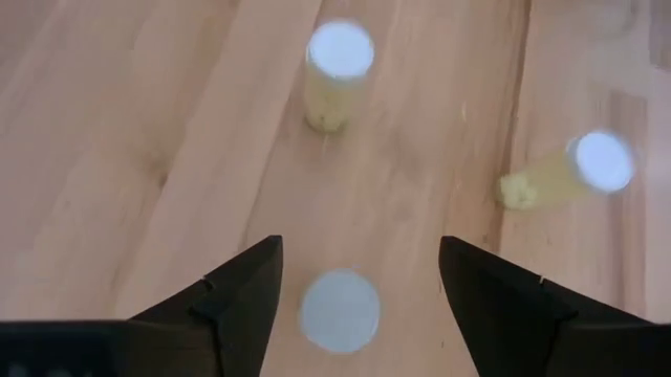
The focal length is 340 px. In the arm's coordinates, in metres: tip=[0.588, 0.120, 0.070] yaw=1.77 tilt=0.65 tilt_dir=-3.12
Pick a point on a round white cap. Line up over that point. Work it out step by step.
Round white cap: at (341, 300)
Going straight down, the gripper lands at: (334, 264)
Error right in the image ~ -0.007 m (measured in the arm's xy plane; from this camera angle, the point appears right of the landing spot)
Error up in the image ~ -0.016 m
Image right, in the arm's axes = (cos(yaw), sin(yaw)) = (cos(1.77), sin(1.77)) = (-0.198, 0.980)
Image up, in the arm's axes = (-sin(yaw), cos(yaw)) = (-0.980, -0.198)
Move = error right * image right + error up * image up = -0.007 * (-0.198, 0.980) + (-0.016) * (-0.980, -0.198) = (0.017, -0.004) m
Goal = tip + move = (0.588, 0.120) + (0.017, -0.004) = (0.605, 0.116) m
Length of the move = sqrt(0.017**2 + (-0.004)**2) = 0.017 m
Lined up before the move (within 0.02 m)? 0.017 < 0.02, so yes
